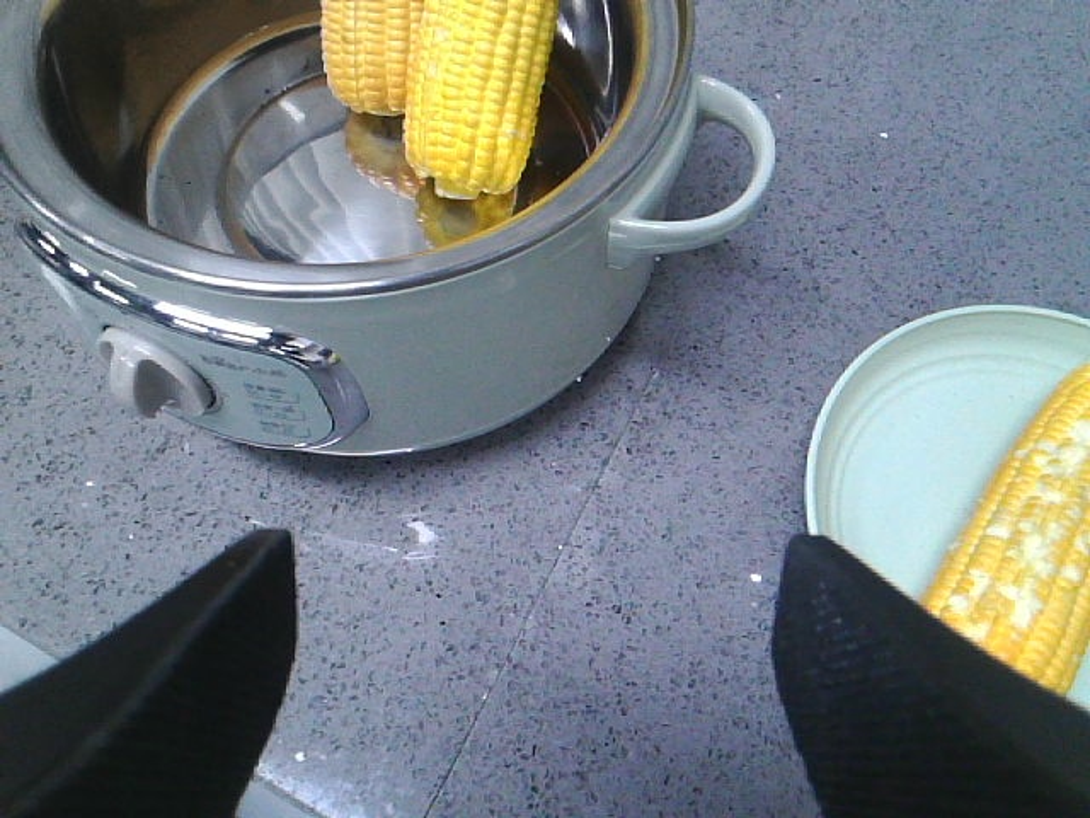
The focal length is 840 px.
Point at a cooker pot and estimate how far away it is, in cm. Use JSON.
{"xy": [477, 341], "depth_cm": 27.0}
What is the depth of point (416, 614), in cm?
32.7
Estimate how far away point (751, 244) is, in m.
0.417
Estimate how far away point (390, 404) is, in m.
0.284
